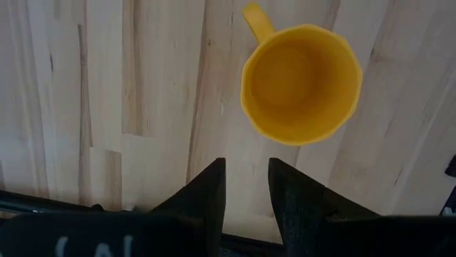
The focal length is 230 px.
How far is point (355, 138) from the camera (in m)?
0.28
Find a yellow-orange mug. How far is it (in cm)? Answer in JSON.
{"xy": [301, 81], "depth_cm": 25.7}
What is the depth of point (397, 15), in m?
0.23
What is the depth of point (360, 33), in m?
0.24
